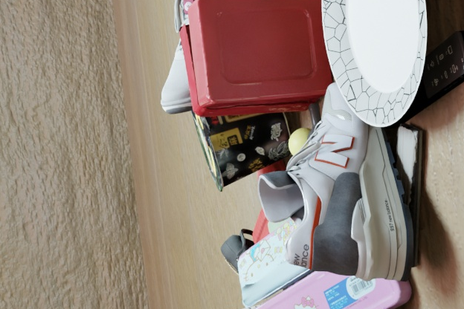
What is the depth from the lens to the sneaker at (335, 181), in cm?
65.4
